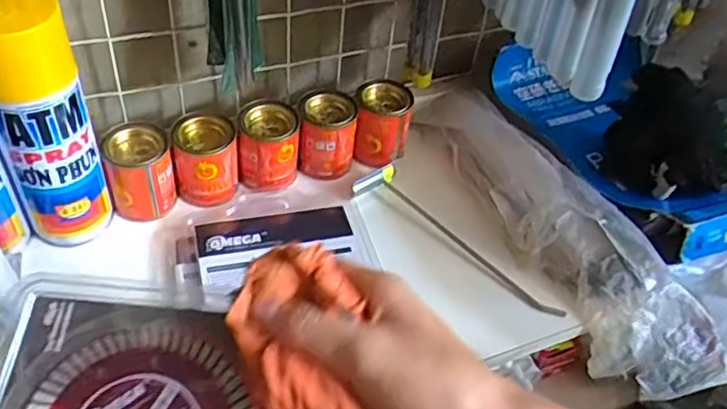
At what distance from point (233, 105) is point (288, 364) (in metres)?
0.377

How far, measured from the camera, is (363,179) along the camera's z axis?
60.9cm

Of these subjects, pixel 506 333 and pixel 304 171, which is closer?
pixel 506 333

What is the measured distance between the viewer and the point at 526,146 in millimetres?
565

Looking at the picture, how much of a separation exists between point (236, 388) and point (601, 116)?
446 millimetres

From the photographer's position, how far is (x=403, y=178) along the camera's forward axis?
0.669m

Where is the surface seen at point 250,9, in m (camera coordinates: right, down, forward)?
(-0.087, -0.149, 0.479)

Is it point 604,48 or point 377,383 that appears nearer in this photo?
point 377,383

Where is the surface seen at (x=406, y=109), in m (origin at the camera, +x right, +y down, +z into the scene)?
(0.040, -0.089, 0.595)

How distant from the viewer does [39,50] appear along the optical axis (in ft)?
1.344

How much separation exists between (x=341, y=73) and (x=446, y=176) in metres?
0.155

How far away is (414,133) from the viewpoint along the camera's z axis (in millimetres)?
666

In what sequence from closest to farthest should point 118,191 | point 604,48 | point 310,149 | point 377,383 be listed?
point 377,383
point 604,48
point 118,191
point 310,149

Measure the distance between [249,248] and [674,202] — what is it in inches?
14.22

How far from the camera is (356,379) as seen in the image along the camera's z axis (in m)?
0.284

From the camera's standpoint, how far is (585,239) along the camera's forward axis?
1.721 ft

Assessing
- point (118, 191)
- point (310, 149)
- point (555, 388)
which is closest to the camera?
point (118, 191)

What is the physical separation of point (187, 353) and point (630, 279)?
36.4 cm

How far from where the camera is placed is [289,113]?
57.4 centimetres

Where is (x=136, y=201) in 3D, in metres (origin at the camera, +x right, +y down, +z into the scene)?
(-0.195, -0.003, 0.535)

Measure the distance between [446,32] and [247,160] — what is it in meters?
0.268

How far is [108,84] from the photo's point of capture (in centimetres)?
55.4
